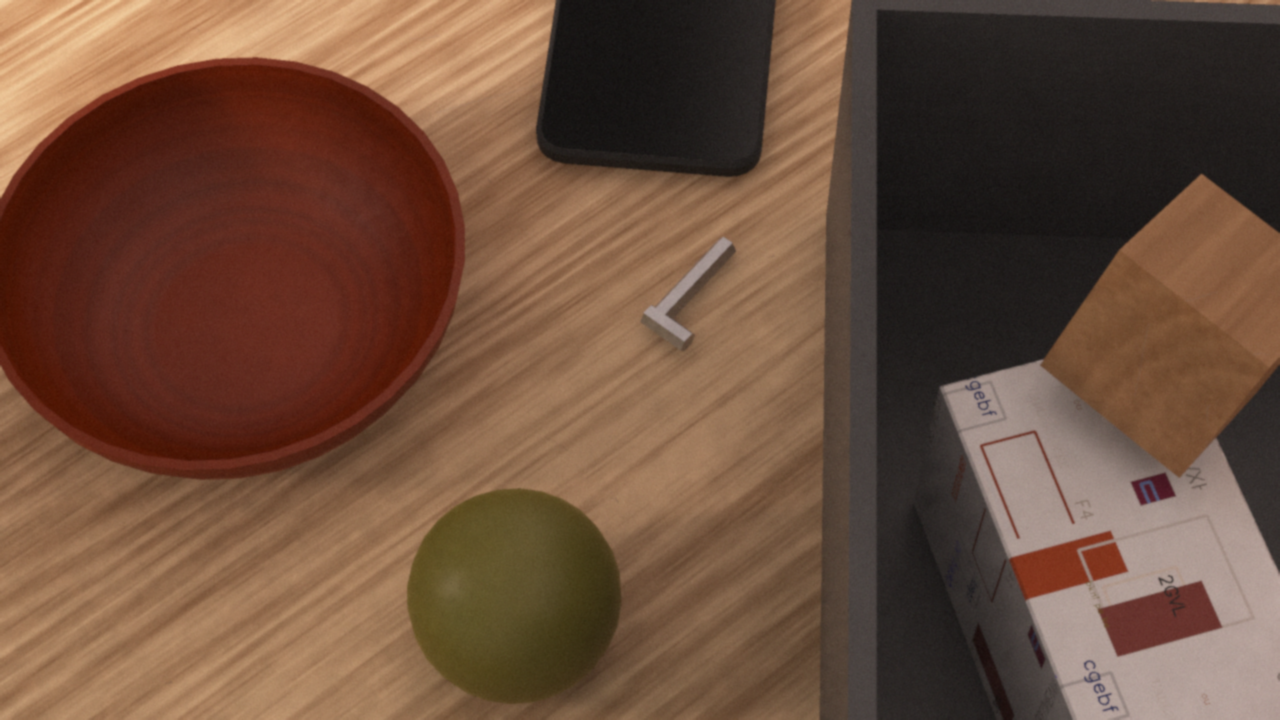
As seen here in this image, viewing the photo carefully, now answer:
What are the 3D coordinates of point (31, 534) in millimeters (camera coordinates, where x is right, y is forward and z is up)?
(-191, 687, -55)

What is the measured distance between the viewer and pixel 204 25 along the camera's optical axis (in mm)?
784

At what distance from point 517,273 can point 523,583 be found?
15.2 cm

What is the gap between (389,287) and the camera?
2.357 ft

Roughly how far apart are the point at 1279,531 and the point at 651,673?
20.0 cm

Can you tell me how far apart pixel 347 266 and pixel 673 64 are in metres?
0.135

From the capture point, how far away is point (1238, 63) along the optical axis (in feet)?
2.122

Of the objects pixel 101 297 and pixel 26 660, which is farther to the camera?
pixel 101 297

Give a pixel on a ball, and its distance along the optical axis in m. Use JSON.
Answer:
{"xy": [514, 595], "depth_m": 0.610}

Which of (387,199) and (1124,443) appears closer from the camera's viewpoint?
(1124,443)

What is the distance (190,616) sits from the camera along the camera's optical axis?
2.208ft

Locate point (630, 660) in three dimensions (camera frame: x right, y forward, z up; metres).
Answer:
(-0.003, 0.664, -0.091)

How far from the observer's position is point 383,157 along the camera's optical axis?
0.721 m

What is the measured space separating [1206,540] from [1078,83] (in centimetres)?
14.9

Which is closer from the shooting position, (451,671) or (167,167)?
(451,671)

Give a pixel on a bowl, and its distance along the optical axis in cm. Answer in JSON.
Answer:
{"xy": [227, 267], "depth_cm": 72.9}

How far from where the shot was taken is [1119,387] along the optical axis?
1.929ft

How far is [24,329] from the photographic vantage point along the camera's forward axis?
2.263 feet

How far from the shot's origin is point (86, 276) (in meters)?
0.717
